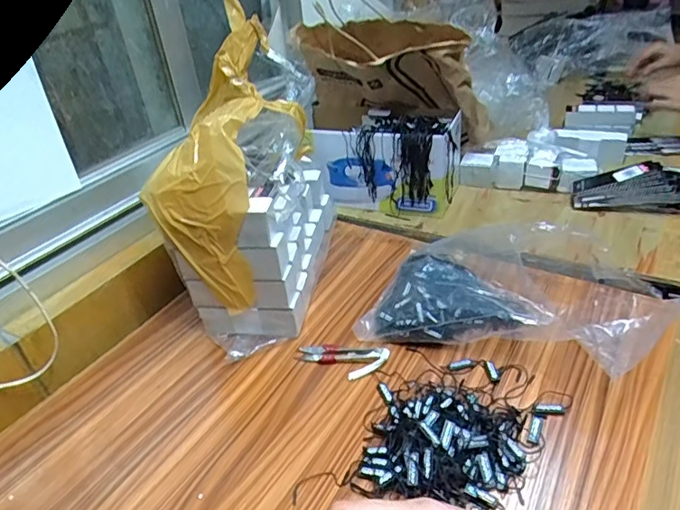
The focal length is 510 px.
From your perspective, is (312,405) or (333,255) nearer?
(312,405)

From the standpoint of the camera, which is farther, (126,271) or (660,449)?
(126,271)

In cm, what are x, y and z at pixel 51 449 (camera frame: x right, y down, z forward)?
(-30.2, 20.4, 53.0)

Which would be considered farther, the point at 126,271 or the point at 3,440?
the point at 126,271

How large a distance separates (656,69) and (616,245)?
25.61 inches

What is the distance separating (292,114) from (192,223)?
189mm

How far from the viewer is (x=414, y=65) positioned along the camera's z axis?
29.80 inches

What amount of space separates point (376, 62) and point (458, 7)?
171mm

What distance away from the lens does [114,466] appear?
1.636ft

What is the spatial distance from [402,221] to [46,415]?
21.57 inches

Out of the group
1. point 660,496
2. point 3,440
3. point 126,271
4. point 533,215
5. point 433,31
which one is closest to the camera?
point 660,496

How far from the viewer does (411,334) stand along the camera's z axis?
58.4 centimetres

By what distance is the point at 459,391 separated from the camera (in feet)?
1.722

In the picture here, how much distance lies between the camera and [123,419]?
544 millimetres

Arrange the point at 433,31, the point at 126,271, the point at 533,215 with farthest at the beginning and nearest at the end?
1. the point at 533,215
2. the point at 433,31
3. the point at 126,271

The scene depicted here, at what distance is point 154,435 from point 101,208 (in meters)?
0.335

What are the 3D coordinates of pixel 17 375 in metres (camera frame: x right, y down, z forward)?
(-0.364, 0.136, 0.570)

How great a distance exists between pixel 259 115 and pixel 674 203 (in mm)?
594

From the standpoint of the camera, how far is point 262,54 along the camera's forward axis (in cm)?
70.7

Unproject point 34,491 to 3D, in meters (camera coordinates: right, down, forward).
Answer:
(-0.292, 0.227, 0.486)

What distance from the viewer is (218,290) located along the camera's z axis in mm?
590

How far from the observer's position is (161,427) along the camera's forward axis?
0.530 meters

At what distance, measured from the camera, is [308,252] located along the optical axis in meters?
0.698
